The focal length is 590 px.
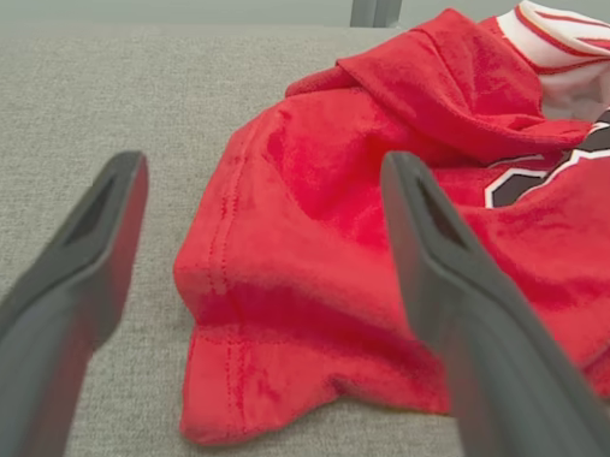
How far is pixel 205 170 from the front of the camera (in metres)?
0.28

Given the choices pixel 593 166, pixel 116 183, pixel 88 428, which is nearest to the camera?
pixel 116 183

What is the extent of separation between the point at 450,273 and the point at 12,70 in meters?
0.35

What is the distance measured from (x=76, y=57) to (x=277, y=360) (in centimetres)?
27.4

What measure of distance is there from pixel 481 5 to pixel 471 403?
79.6 cm

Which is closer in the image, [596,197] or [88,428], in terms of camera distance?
[88,428]

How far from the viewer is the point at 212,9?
713 mm

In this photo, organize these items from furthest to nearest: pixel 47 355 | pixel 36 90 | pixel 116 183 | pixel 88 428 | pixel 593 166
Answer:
1. pixel 36 90
2. pixel 593 166
3. pixel 88 428
4. pixel 116 183
5. pixel 47 355

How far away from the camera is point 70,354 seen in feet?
0.24

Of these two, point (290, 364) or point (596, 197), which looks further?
point (596, 197)

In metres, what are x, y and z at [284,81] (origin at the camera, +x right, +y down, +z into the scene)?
(-0.013, -0.093, 0.358)

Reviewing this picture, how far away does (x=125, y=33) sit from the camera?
0.41 meters

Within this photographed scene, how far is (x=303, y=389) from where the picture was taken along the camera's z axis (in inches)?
7.81

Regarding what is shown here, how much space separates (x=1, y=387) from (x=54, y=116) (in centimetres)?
27.9

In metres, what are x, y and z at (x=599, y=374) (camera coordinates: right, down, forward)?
(0.097, 0.047, 0.211)

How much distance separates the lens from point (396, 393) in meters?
0.20

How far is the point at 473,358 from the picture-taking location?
0.247 ft

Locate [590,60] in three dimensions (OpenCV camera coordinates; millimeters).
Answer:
(133, -79, 277)

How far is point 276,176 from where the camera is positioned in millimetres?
233

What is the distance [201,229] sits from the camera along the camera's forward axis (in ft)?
0.69

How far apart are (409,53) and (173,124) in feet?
0.44

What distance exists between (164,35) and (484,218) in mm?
287
